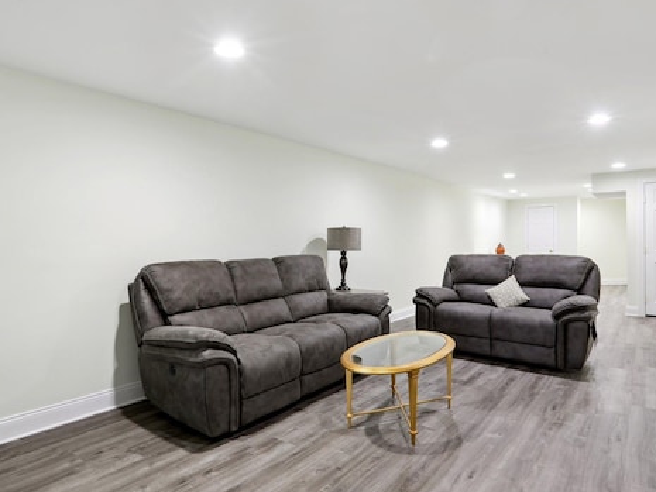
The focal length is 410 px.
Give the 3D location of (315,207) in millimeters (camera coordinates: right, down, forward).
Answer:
(-164, -460, 4861)

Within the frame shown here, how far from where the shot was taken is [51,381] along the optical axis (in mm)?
2657

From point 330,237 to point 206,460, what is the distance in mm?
2785

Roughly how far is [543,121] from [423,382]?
266 cm

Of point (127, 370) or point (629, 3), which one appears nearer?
point (629, 3)

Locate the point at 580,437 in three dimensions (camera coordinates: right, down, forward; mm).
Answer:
(1547, 1181, 2610)

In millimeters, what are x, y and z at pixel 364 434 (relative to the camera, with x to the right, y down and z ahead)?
(225, 1196, 2600)

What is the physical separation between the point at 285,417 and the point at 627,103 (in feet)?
11.9

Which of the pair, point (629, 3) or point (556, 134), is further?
point (556, 134)

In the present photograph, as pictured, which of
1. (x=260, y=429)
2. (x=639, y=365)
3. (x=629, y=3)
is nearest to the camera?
(x=629, y=3)

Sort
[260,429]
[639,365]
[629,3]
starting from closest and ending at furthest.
[629,3] → [260,429] → [639,365]

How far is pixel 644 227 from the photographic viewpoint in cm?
643

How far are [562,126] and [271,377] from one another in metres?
3.62

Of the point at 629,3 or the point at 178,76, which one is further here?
the point at 178,76

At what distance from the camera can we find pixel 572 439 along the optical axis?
2591mm

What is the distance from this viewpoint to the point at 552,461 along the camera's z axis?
2.33 m

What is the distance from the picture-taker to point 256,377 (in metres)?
2.61

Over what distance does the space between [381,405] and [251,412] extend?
38.9 inches

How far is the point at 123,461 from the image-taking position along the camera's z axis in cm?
227

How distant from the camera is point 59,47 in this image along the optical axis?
88.0 inches

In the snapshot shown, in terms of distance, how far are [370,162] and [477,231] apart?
448 cm

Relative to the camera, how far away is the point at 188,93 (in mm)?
3021

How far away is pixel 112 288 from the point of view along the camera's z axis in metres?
2.99
